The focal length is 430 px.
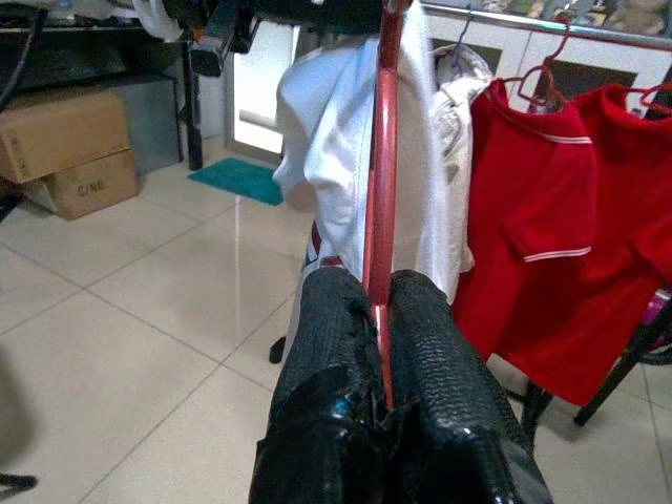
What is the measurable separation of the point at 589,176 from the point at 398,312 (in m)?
0.689

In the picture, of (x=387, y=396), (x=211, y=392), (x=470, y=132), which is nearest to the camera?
(x=387, y=396)

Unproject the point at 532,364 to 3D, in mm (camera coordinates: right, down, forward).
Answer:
(420, 252, 885)

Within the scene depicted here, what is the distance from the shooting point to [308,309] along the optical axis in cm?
7.9

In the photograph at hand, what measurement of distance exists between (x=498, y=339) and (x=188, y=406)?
730 mm

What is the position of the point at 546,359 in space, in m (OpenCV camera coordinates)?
(0.436, 0.234, 0.859)

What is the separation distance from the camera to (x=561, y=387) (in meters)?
0.854

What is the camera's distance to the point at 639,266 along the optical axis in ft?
2.272

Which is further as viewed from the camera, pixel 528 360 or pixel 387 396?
pixel 528 360

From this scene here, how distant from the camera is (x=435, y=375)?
0.062m

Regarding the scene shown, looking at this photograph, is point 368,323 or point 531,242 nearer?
point 368,323

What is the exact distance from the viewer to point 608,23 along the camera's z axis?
121.0 cm

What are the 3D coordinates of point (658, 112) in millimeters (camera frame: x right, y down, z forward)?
(538, -221, 692)

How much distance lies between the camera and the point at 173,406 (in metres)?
1.000

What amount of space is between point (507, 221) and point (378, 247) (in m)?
0.719

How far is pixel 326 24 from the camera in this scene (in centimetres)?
21.2

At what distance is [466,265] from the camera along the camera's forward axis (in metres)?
0.831

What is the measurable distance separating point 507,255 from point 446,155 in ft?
0.712

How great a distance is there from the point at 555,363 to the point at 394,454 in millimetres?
923

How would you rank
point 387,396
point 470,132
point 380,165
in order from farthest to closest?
point 470,132, point 380,165, point 387,396

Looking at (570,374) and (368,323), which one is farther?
(570,374)

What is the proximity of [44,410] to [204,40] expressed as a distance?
109.2 cm

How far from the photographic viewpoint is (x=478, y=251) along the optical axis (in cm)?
82.2
